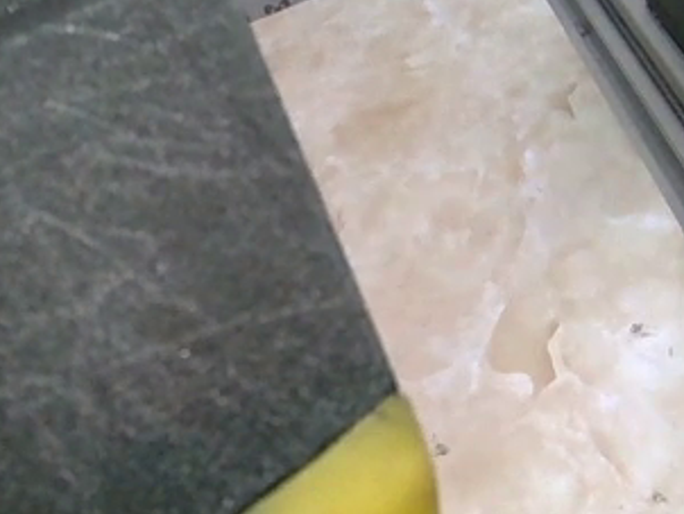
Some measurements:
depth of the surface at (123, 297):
0.04 m
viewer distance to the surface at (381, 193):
0.46 m
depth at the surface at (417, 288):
0.40 m
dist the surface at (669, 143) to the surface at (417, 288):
0.13 m
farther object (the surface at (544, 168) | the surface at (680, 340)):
the surface at (544, 168)
